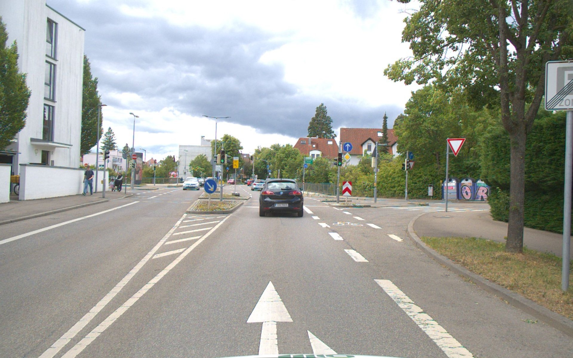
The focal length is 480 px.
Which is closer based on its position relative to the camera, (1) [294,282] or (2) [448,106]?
(1) [294,282]

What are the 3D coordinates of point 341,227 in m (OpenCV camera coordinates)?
(1.53, 1.50, 14.64)

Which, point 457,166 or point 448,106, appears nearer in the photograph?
point 448,106

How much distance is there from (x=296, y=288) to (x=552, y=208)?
30.8 feet

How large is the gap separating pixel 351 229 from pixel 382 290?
7.59 metres

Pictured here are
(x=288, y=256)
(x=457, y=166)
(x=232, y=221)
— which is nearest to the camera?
(x=288, y=256)

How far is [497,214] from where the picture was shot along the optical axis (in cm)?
1663

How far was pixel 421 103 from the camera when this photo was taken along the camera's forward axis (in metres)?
38.4

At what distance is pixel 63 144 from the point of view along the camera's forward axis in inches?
1321

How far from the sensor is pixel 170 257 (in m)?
9.08

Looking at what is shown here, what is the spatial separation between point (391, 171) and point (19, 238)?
32.9m

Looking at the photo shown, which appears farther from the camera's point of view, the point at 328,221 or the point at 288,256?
the point at 328,221

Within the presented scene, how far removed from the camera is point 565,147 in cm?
1199

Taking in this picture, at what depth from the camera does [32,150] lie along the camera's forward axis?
32106mm

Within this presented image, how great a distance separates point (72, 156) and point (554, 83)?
122ft

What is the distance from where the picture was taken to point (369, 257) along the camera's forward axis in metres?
9.10

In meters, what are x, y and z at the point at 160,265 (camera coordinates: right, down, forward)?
(-2.25, 1.47, 8.33)

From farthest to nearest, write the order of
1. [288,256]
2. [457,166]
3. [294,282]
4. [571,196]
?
[457,166] → [571,196] → [288,256] → [294,282]

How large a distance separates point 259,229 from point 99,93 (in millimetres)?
32397

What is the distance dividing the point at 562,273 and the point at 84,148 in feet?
129

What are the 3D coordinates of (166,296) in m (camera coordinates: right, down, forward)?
(-1.58, 1.45, 6.10)

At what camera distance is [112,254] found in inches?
365

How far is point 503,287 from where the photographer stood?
6510 millimetres
